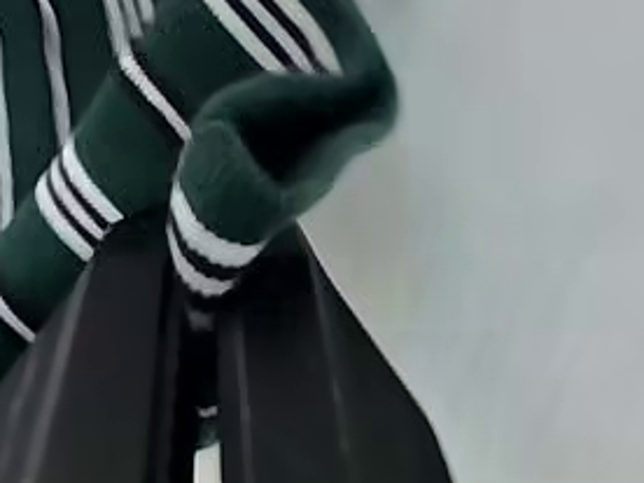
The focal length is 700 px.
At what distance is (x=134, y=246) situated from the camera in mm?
70

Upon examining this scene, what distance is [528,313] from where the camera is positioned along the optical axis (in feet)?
0.377

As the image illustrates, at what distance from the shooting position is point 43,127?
0.431ft

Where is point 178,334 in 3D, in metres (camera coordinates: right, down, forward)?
(-0.013, 0.009, 0.065)

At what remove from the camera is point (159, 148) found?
3.61 inches

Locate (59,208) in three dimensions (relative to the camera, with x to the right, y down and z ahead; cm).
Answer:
(-3.8, -0.5, 9.8)

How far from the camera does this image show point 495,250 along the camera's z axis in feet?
0.383

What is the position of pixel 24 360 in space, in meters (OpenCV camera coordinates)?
(-0.027, 0.011, 0.062)

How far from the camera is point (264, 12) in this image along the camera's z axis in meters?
0.093

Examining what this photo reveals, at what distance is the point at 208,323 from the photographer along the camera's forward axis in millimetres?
69

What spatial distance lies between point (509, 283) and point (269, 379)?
62 mm

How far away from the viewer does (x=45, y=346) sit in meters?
0.062

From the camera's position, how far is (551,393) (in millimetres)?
113

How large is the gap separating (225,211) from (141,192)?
1.11 inches
